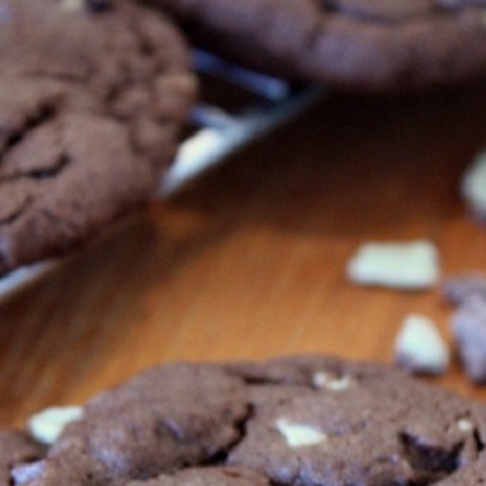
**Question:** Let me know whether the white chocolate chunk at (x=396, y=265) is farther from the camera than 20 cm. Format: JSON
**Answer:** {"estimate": true}

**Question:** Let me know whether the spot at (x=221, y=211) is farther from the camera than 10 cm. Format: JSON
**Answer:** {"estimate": true}

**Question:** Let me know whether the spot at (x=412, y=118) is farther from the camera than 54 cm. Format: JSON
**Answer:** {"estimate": false}

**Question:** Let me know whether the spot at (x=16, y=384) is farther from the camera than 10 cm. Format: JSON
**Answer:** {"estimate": true}

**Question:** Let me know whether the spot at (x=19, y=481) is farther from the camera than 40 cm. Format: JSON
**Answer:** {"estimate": false}

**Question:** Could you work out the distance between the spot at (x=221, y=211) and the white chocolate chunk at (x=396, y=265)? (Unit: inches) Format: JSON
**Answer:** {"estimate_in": 1.2}

